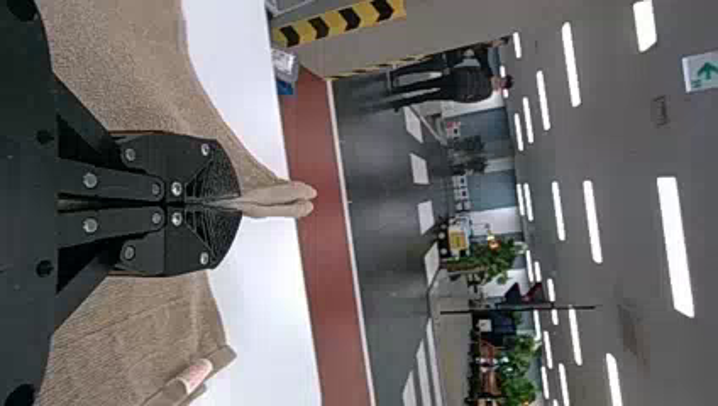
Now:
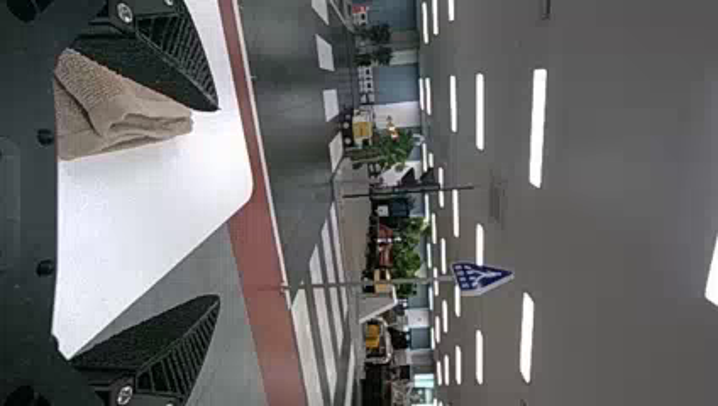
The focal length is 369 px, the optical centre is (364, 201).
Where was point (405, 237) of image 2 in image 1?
[513, 358]
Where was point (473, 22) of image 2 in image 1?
[573, 131]
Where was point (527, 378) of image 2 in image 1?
out of view
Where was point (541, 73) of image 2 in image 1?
[667, 181]
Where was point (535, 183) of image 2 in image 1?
[685, 311]
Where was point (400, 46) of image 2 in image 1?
[494, 155]
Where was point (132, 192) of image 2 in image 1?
out of view
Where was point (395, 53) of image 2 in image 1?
[489, 161]
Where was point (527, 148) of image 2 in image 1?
[663, 265]
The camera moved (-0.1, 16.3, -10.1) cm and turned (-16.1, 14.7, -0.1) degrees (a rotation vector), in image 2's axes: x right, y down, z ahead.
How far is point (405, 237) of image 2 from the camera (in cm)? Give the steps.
Match in image 1: (513, 358)
Lens distortion: small
Corrected for the turn = (513, 358) rotated by (16.1, -14.7, 0.1) degrees = (404, 240)
Disparity in y = 240 - 237 = 3 px, too small to triangulate
Estimated depth ≈ 1390.8 cm
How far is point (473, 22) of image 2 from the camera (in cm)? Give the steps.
Match in image 1: (573, 131)
Lens distortion: small
Corrected for the turn = (573, 131) rotated by (16.1, -14.7, 0.1) degrees = (474, 29)
Disparity in y = 29 - 22 = 7 px, too small to triangulate
Estimated depth ≈ 639.5 cm
